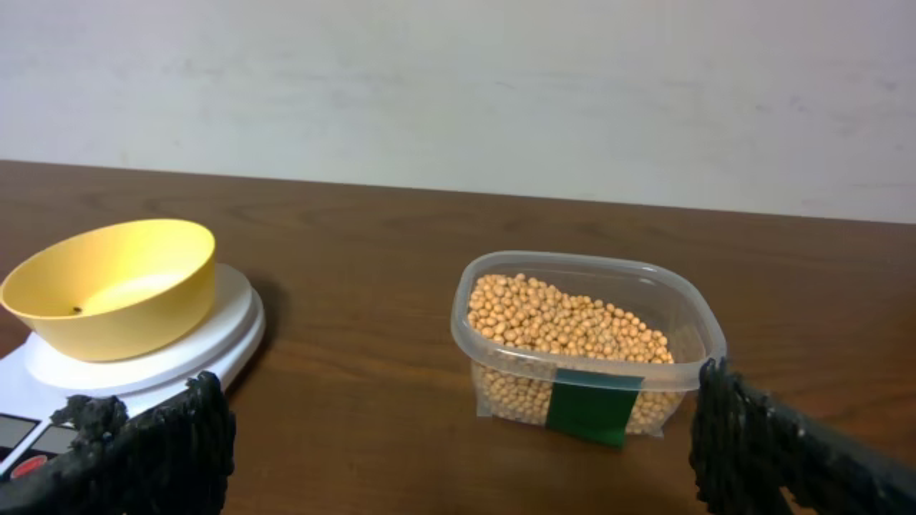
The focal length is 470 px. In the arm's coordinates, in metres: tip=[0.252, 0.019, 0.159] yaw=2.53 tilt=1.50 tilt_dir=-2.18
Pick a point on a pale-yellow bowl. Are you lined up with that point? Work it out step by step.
Pale-yellow bowl: at (112, 292)
Going straight down, the gripper lands: below the picture
Offset right in the picture: about -0.242 m
Offset up in the picture: about 0.204 m
Picture right, in the arm's axes = (cos(yaw), sin(yaw)) = (cos(2.53), sin(2.53)) = (-0.819, 0.574)
Picture up, in the arm's axes = (-sin(yaw), cos(yaw)) = (-0.574, -0.819)
Move = offset right * picture right + offset up * picture up = -0.242 * (-0.819, 0.574) + 0.204 * (-0.574, -0.819) = (0.081, -0.306) m
Goal = tip + move = (0.252, 0.019) + (0.081, -0.306) = (0.333, -0.287) m
Distance to move = sqrt(0.081^2 + (-0.306)^2) = 0.317 m
Lined up (within 0.02 m)? 0.317 >= 0.02, so no
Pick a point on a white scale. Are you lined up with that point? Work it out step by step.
White scale: at (43, 376)
Going straight down, the gripper lands: below the picture
Offset right in the picture: about -0.252 m
Offset up in the picture: about 0.143 m
Picture right, in the arm's axes = (cos(yaw), sin(yaw)) = (cos(2.53), sin(2.53)) = (-0.819, 0.574)
Picture up, in the arm's axes = (-sin(yaw), cos(yaw)) = (-0.574, -0.819)
Move = offset right * picture right + offset up * picture up = -0.252 * (-0.819, 0.574) + 0.143 * (-0.574, -0.819) = (0.124, -0.262) m
Goal = tip + move = (0.252, 0.019) + (0.124, -0.262) = (0.376, -0.243) m
Distance to move = sqrt(0.124^2 + (-0.262)^2) = 0.290 m
Lined up (within 0.02 m)? 0.290 >= 0.02, so no
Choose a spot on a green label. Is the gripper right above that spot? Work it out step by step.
Green label: at (590, 409)
Going straight down, the gripper lands: below the picture
Offset right in the picture: about 0.077 m
Offset up in the picture: about 0.125 m
Picture right, in the arm's axes = (cos(yaw), sin(yaw)) = (cos(2.53), sin(2.53)) = (-0.819, 0.574)
Picture up, in the arm's axes = (-sin(yaw), cos(yaw)) = (-0.574, -0.819)
Move = offset right * picture right + offset up * picture up = 0.077 * (-0.819, 0.574) + 0.125 * (-0.574, -0.819) = (-0.135, -0.058) m
Goal = tip + move = (0.252, 0.019) + (-0.135, -0.058) = (0.117, -0.039) m
Distance to move = sqrt((-0.135)^2 + (-0.058)^2) = 0.147 m
Lined up (within 0.02 m)? 0.147 >= 0.02, so no
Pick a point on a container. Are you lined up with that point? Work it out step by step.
Container: at (619, 395)
Going straight down, the gripper lands: below the picture
Offset right in the picture: about 0.089 m
Offset up in the picture: about 0.120 m
Picture right, in the arm's axes = (cos(yaw), sin(yaw)) = (cos(2.53), sin(2.53)) = (-0.819, 0.574)
Picture up, in the arm's axes = (-sin(yaw), cos(yaw)) = (-0.574, -0.819)
Move = offset right * picture right + offset up * picture up = 0.089 * (-0.819, 0.574) + 0.120 * (-0.574, -0.819) = (-0.142, -0.047) m
Goal = tip + move = (0.252, 0.019) + (-0.142, -0.047) = (0.110, -0.028) m
Distance to move = sqrt((-0.142)^2 + (-0.047)^2) = 0.150 m
Lined up (within 0.02 m)? 0.150 >= 0.02, so no
